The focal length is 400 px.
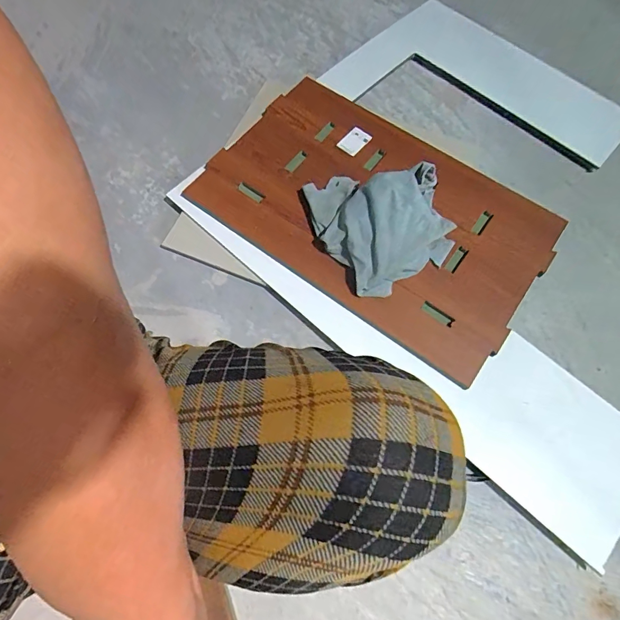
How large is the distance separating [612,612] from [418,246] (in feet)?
1.72

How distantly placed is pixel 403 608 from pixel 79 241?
0.58m

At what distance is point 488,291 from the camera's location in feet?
2.04

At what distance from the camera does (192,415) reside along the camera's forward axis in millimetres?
223

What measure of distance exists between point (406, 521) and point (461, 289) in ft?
1.64

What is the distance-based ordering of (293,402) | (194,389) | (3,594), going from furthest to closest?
(3,594), (194,389), (293,402)

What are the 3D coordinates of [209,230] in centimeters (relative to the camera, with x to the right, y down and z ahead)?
(-16.9, -13.3, 67.7)

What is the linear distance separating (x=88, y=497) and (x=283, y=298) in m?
0.48

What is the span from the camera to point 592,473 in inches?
20.78

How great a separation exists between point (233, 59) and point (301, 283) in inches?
19.57

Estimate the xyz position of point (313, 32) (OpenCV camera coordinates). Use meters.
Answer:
(0.007, -0.543, 0.788)

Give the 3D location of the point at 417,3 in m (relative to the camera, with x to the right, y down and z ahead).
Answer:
(0.211, -0.600, 0.789)

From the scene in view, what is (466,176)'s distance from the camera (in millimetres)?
696

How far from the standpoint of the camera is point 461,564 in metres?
0.52

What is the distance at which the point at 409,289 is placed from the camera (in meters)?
0.61

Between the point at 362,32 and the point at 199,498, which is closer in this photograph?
the point at 199,498

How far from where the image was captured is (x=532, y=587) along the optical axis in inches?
20.20

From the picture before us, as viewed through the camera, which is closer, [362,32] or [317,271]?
[317,271]

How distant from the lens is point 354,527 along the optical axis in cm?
17.7

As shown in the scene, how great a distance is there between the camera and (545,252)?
628 mm

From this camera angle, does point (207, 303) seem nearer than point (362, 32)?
Yes

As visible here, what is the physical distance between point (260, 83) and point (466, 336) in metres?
0.60

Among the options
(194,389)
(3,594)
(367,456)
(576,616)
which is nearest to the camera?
(367,456)
